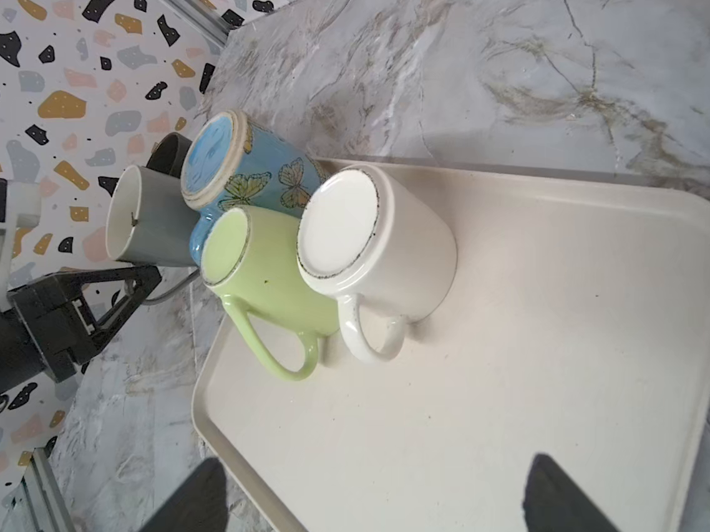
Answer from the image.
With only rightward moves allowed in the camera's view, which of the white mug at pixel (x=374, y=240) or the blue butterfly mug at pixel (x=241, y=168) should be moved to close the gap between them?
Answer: The blue butterfly mug
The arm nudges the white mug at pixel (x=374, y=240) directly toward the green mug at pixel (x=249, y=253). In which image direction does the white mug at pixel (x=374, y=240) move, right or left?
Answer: Left
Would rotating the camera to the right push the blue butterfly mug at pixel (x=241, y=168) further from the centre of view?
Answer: Yes
